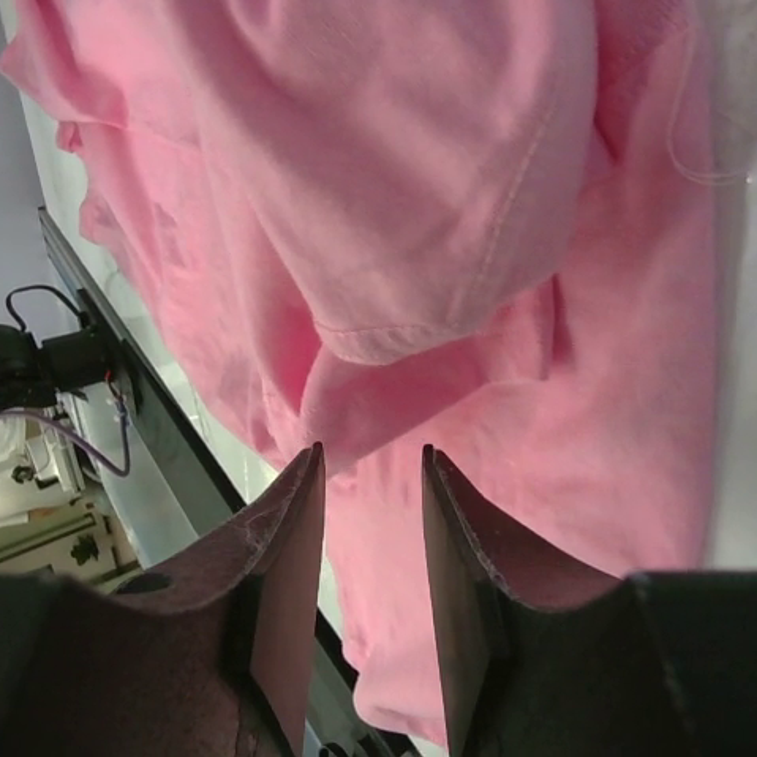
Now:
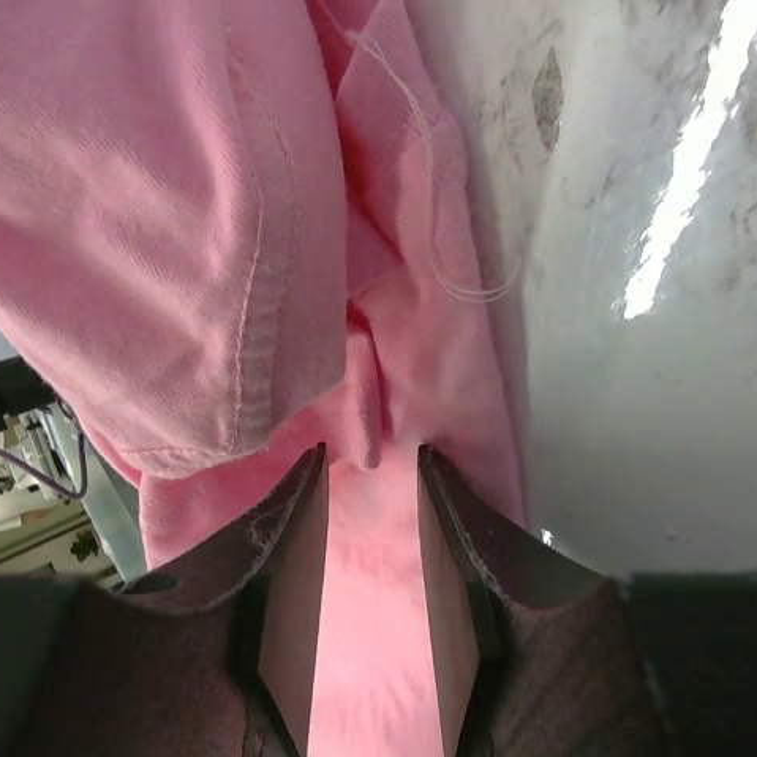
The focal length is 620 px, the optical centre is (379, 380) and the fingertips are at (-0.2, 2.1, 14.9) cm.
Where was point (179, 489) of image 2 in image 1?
[343, 397]
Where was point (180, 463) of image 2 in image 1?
[395, 345]
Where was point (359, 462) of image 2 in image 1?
[524, 378]
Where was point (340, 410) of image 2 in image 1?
[502, 330]
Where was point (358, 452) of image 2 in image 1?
[523, 368]
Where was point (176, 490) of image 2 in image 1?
[339, 398]
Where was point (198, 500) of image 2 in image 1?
[357, 409]
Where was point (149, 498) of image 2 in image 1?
[314, 403]
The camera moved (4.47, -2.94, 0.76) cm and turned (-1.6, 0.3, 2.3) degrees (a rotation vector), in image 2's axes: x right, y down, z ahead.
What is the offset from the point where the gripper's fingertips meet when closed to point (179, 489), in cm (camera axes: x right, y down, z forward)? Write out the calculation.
Match in image 1: (343, 397)
Lens distortion: small
With the camera's turn undone = (343, 397) rotated by (1.6, -0.3, -2.3) degrees = (340, 381)
Parallax in x = 340 - 179 = 161 px
Pixels from centre = 340 - 379 = -39 px
Depth = (focal length × move right - pixels from centre × move ahead) / parallax = (620 × 4.47 - (-39) × 0.76) / 161 = (2771.4 - (-29.64)) / 161 = 2801.04 / 161 = 17.4 cm
Right of the camera = (x - centre x) × depth / focal length = (179 - 379) × 17.4 / 620 = -5.6 cm
Down from the camera = (y - centre y) × depth / focal length = (489 - 380) × 17.4 / 620 = 3.1 cm
From the fingertips = (right, down, depth) - fingertips = (-5.6, 3.1, 17.4) - (-0.2, 2.1, 14.9) = (-5.4, 1.0, 2.5) cm
If I closed now, would that point be between the fingertips? no
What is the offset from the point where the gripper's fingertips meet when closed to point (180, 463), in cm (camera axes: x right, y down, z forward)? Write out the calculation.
Match in image 1: (395, 345)
Lens distortion: small
With the camera's turn undone = (395, 345) rotated by (1.6, -0.3, -2.3) degrees = (390, 327)
Parallax in x = 390 - 180 = 210 px
Pixels from centre = 390 - 379 = 11 px
Depth = (focal length × move right - pixels from centre × move ahead) / parallax = (620 × 4.47 - 11 × 0.76) / 210 = (2771.4 - 8.36) / 210 = 2763.04 / 210 = 13.2 cm
Right of the camera = (x - centre x) × depth / focal length = (180 - 379) × 13.2 / 620 = -4.2 cm
Down from the camera = (y - centre y) × depth / focal length = (463 - 380) × 13.2 / 620 = 1.8 cm
From the fingertips = (right, down, depth) - fingertips = (-4.2, 1.8, 13.2) - (-0.2, 2.1, 14.9) = (-4.0, -0.3, -1.7) cm
If I closed now, would that point be between the fingertips? maybe
